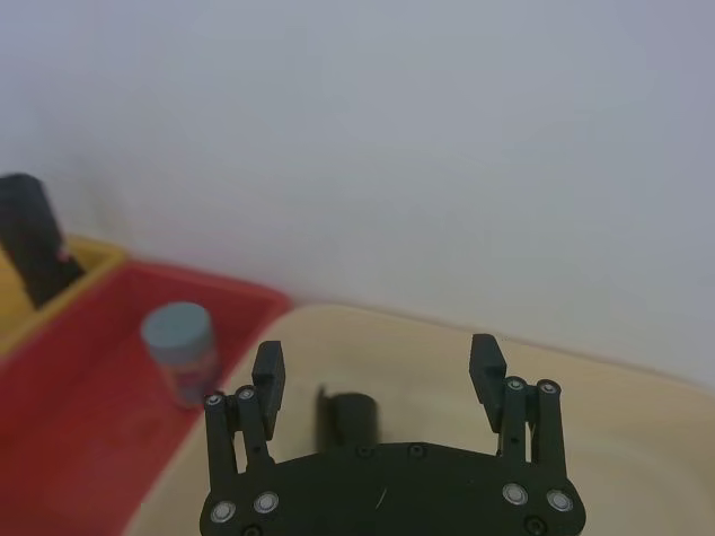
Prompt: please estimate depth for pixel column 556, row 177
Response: I'd estimate 268 mm.

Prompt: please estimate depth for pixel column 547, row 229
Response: That's 290 mm.

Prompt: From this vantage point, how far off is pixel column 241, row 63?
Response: I'd say 306 mm.

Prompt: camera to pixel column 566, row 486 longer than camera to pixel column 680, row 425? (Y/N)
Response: N

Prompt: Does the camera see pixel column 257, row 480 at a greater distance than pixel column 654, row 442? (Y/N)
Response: N

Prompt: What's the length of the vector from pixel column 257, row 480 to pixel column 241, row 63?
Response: About 282 mm.

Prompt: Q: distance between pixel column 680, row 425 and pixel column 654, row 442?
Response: Around 23 mm.

